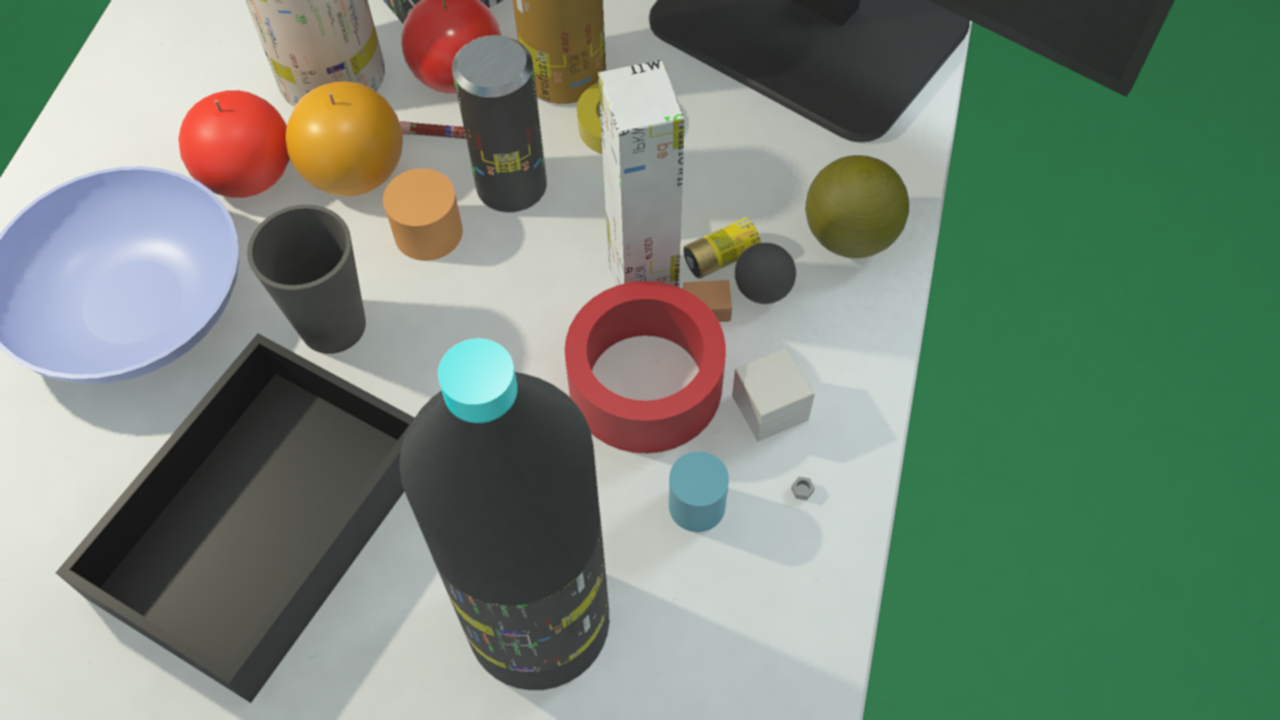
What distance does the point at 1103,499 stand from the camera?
1768mm

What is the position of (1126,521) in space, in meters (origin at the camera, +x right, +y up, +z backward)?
(0.680, -0.226, -1.751)

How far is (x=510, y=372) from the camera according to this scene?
498 millimetres

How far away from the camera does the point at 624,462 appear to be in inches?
32.30

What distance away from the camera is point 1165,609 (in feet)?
5.537

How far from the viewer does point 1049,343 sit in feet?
6.219

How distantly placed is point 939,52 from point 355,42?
1.472 feet

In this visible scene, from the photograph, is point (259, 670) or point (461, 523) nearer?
point (461, 523)

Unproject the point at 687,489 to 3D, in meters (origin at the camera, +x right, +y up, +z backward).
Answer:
(0.029, -0.079, -0.765)

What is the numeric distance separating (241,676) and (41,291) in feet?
1.108

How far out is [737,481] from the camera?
81.3 centimetres

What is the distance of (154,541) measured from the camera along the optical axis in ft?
2.601

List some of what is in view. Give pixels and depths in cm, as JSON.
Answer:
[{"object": "bottle", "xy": [511, 516], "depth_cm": 53.7}, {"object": "cylinder", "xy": [698, 491], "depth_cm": 76.4}]

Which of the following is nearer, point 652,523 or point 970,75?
point 652,523

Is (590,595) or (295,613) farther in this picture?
(295,613)

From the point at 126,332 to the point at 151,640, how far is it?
22.5 cm

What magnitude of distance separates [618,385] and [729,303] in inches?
3.75

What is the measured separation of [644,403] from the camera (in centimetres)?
78.8
